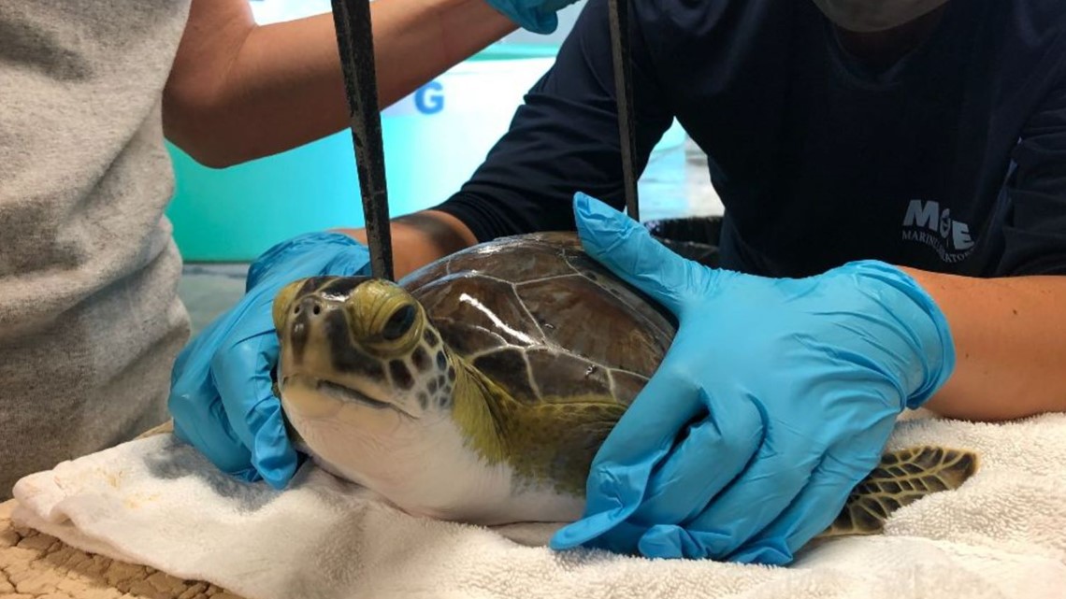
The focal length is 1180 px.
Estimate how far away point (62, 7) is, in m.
0.63
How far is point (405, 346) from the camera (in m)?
0.45
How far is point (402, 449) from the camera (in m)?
0.47
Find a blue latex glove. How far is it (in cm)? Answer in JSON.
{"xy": [753, 402], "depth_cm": 51.1}
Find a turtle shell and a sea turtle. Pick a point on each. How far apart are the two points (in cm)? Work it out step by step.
Turtle shell: pixel (543, 318), depth ≈ 55.1 cm
Sea turtle: pixel (497, 387), depth ≈ 52.8 cm
Difference across the image ≈ 3.7 cm
Depth difference = 55.1 - 52.8 = 2.3 cm
Total distance = √(difference across the image² + depth difference²) = √(3.7² + 2.3²) = 4.4 cm
